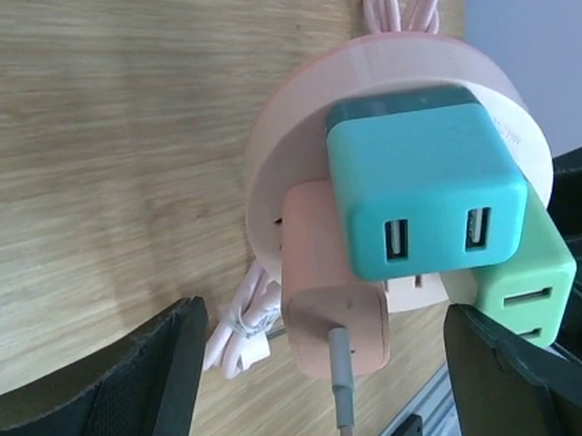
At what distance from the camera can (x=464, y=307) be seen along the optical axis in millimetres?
134

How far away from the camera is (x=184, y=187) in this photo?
27.9cm

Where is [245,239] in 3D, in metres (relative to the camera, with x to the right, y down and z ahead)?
(-0.026, 0.013, 0.316)

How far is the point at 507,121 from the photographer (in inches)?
5.98

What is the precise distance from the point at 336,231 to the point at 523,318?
0.05 metres

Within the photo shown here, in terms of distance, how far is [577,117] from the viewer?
54.8 centimetres

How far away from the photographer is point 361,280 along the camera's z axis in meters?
0.13

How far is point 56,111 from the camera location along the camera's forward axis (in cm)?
22.5

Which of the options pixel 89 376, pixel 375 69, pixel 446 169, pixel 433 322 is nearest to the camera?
pixel 89 376

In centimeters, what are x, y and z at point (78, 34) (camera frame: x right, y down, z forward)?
(-8.6, -7.4, 23.1)

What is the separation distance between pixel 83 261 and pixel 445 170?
0.571ft

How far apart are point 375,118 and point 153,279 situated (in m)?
0.17

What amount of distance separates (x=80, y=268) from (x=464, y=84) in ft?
0.57

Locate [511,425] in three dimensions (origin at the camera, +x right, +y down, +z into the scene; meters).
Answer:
(0.039, 0.037, 0.091)

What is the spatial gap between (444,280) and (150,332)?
92 millimetres

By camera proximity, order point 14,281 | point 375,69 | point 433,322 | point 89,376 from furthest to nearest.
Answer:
point 433,322
point 14,281
point 375,69
point 89,376

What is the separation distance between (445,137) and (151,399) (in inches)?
3.40

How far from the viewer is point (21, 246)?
0.710 feet

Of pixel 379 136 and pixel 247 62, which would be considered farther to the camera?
pixel 247 62

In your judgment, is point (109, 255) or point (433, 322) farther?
point (433, 322)

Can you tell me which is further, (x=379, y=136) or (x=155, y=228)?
(x=155, y=228)

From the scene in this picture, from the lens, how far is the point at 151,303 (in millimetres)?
266

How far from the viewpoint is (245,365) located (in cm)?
27.1
